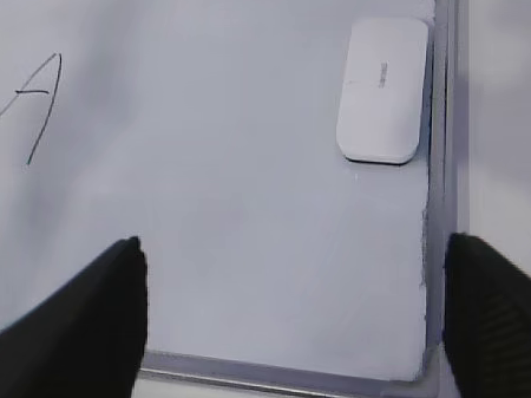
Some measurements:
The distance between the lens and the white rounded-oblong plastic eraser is 44.7 cm.
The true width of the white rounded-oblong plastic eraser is 6.0 cm.
